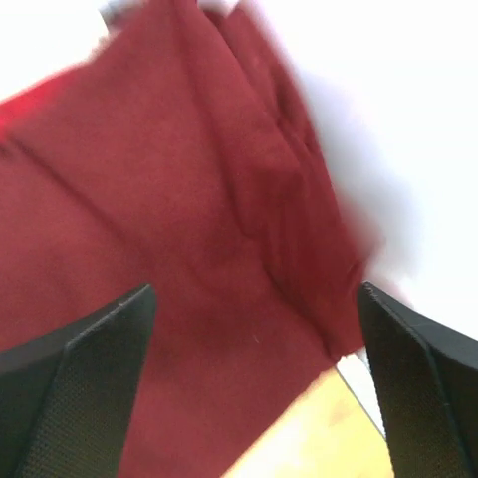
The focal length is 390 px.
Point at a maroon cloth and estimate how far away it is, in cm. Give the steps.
Position in the image: (147, 229)
Edge pixels: (35, 106), (272, 422)
Size in the image = √((272 - 35)² + (422 - 106)²) = 395 px
True size ≈ 23.7 cm
Depth = focal length × true size / size in the image = 390 × 23.7 / 395 = 23.4 cm
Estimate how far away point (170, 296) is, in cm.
23.1
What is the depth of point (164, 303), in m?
0.229
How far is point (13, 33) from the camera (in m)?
0.228
